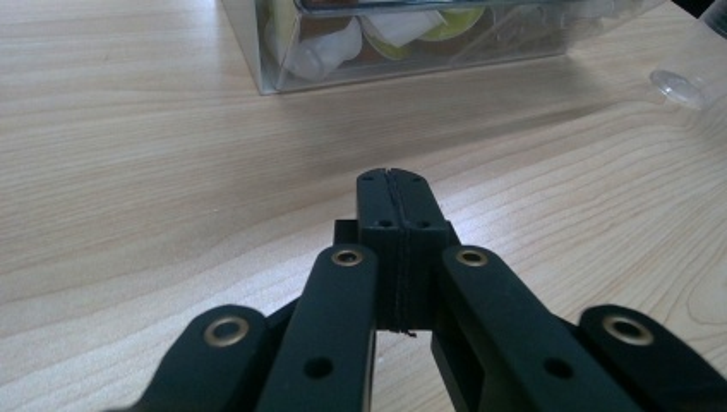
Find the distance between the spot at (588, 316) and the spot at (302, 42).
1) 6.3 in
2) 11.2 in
1
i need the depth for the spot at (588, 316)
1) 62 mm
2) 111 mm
1
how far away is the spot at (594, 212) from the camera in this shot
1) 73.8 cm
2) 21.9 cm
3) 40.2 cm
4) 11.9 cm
2
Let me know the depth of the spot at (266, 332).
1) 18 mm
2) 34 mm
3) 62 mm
3
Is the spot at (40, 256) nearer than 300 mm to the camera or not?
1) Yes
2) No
1
